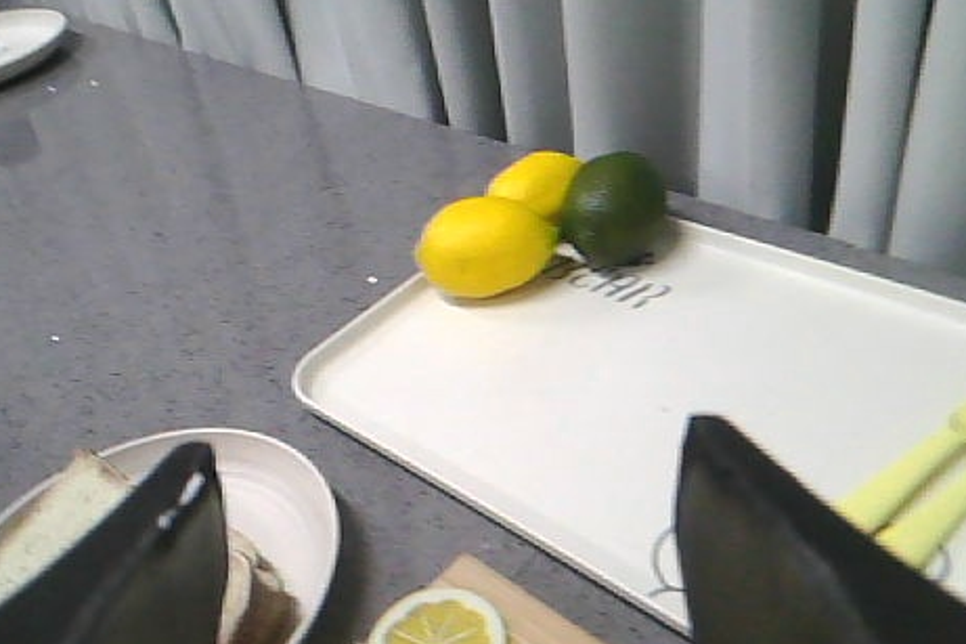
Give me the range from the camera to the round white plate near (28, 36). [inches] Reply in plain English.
The depth of the round white plate near (28, 36) is 47.8 inches.
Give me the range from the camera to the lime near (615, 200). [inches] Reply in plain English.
The depth of the lime near (615, 200) is 24.8 inches.
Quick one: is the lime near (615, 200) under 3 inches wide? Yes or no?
Yes
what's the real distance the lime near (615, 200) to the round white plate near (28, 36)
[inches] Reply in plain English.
Measured point to point, the lime near (615, 200) and the round white plate near (28, 36) are 33.6 inches apart.
